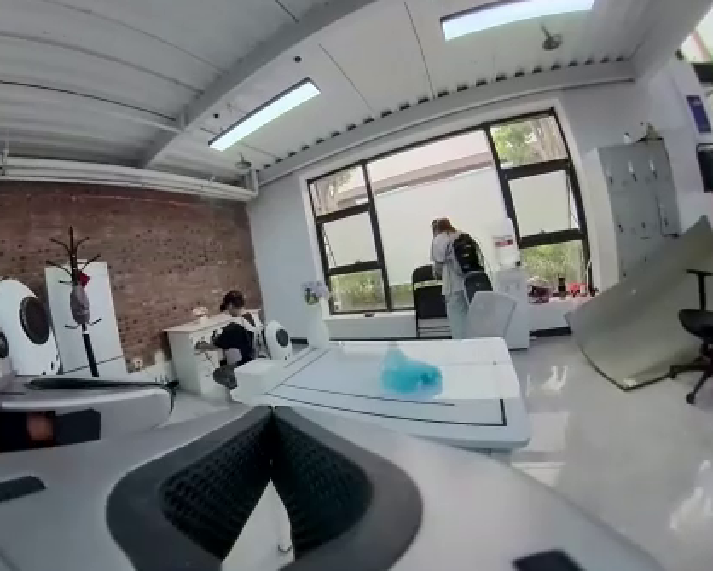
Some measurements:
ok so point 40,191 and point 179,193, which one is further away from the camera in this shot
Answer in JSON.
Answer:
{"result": "point 179,193"}
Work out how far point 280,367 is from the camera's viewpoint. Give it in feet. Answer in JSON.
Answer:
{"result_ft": 2.7}
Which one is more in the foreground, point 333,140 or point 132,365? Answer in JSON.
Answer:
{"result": "point 132,365"}
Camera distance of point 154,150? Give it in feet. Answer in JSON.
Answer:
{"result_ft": 6.6}
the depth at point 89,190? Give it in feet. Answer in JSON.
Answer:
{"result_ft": 5.5}
